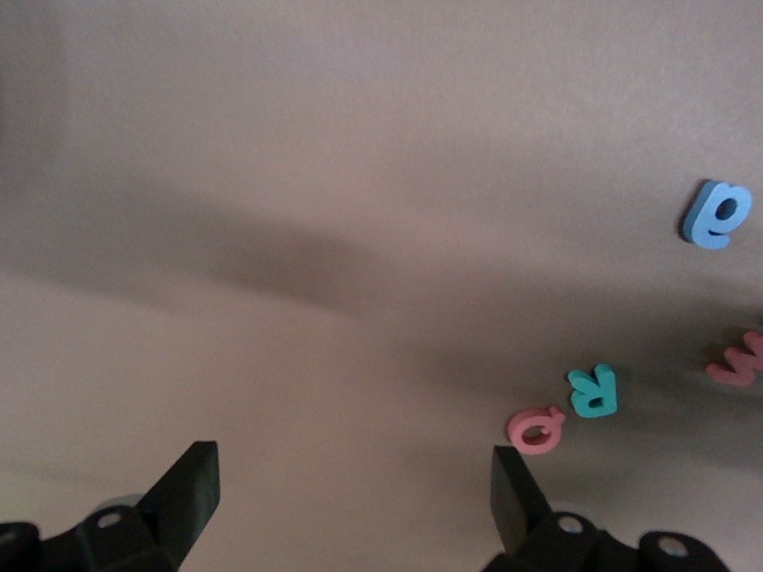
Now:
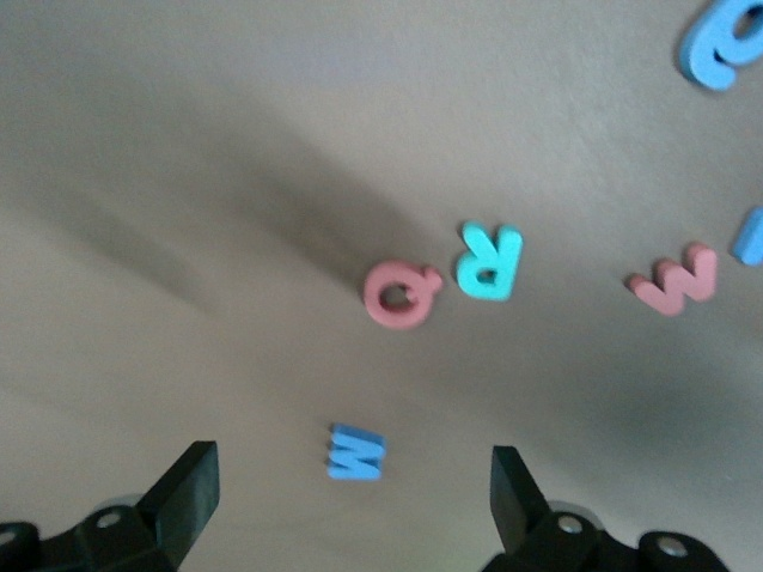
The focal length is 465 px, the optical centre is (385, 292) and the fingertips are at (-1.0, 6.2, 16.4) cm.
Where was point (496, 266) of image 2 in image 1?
[601, 394]
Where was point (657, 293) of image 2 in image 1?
[730, 375]
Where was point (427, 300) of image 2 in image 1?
[557, 430]
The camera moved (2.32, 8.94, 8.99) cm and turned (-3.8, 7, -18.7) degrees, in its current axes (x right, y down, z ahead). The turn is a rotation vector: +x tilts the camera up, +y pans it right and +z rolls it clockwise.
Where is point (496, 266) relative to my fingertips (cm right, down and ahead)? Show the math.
In image 1: (601, 394)
Lens distortion: small
Corrected for the turn = (601, 394) rotated by (3.8, -7, 18.7) degrees = (498, 410)
Disparity in y = 410 - 266 = 144 px
Pixels from centre = 410 - 292 = 118 px
Depth = (focal length * move down - pixels from centre * move ahead) / disparity = (465 * 8.94 - 118 * 8.99) / 144 = (4157.1 - 1060.82) / 144 = 3096.28 / 144 = 21.5 cm
Right of the camera = (x - centre x) * depth / focal length = (496 - 385) * 21.5 / 465 = 5.1 cm
Down from the camera = (y - centre y) * depth / focal length = (266 - 292) * 21.5 / 465 = -1.2 cm
Offset = (right, down, depth) - fingertips = (5.1, -1.2, 21.5) - (-1.0, 6.2, 16.4) = (6.1, -7.4, 5.1) cm
Between the fingers? no
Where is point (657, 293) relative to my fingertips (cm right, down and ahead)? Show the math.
In image 1: (730, 375)
Lens distortion: small
Corrected for the turn = (730, 375) rotated by (3.8, -7, 18.7) degrees = (610, 427)
Disparity in y = 427 - 293 = 134 px
Pixels from centre = 427 - 292 = 135 px
Depth = (focal length * move down - pixels from centre * move ahead) / disparity = (465 * 8.94 - 135 * 8.99) / 134 = (4157.1 - 1213.65) / 134 = 2943.45 / 134 = 22.0 cm
Right of the camera = (x - centre x) * depth / focal length = (657 - 385) * 22.0 / 465 = 12.9 cm
Down from the camera = (y - centre y) * depth / focal length = (293 - 292) * 22.0 / 465 = 0.0 cm
Offset = (right, down, depth) - fingertips = (12.9, 0.0, 22.0) - (-1.0, 6.2, 16.4) = (13.9, -6.2, 5.6) cm
Between the fingers? no
